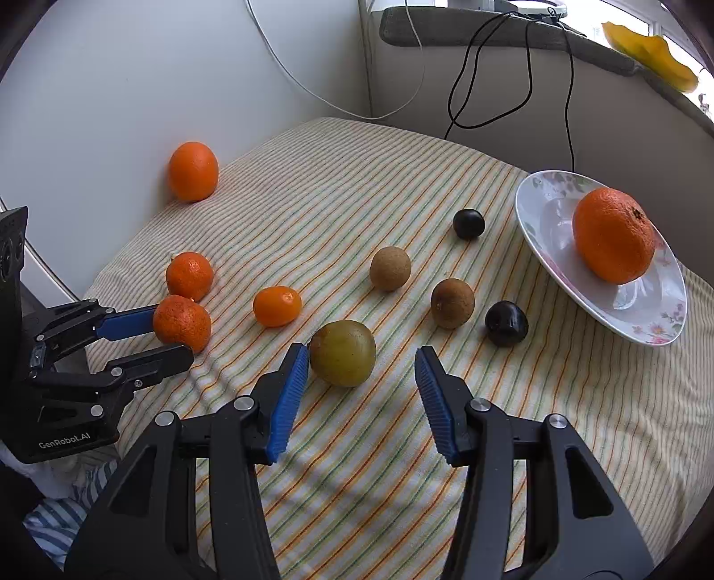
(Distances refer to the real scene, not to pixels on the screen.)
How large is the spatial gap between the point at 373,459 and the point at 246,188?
0.928ft

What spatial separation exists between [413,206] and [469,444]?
190mm

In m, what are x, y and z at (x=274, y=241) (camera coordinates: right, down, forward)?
(-0.068, -0.033, 0.211)

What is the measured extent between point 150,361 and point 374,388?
0.12 meters

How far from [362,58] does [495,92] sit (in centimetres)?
26.2

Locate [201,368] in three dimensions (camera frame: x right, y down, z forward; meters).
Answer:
(-0.098, 0.053, 0.143)

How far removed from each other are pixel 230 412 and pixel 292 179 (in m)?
0.25

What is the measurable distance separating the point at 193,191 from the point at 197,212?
0.106ft

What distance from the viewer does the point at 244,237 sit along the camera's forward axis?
21.6 centimetres

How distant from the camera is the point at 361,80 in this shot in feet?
1.40

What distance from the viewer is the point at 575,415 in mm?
103

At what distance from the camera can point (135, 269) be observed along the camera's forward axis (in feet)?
0.69

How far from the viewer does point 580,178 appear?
183 mm

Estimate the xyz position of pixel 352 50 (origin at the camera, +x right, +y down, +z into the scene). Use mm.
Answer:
(-12, -425, 370)

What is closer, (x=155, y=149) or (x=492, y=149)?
(x=155, y=149)

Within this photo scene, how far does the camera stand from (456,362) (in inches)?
5.31

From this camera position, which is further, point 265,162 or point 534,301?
point 265,162

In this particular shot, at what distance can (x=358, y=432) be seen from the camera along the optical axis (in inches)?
4.62

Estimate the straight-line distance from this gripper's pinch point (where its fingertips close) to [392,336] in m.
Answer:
0.03

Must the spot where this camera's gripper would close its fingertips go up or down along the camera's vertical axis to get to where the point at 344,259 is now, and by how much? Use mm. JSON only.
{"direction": "up", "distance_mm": 52}

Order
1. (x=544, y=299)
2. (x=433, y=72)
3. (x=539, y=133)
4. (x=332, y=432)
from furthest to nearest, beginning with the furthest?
1. (x=433, y=72)
2. (x=539, y=133)
3. (x=544, y=299)
4. (x=332, y=432)

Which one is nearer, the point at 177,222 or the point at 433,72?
the point at 177,222

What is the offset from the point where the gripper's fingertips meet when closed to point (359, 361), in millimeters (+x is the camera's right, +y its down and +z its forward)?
(-1, -4, -19)

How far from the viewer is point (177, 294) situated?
161 mm

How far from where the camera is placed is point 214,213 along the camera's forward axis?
248mm

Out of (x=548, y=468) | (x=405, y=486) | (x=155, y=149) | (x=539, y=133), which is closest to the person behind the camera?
(x=548, y=468)

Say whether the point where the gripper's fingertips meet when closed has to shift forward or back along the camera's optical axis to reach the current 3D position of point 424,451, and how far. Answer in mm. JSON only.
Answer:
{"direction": "back", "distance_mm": 22}
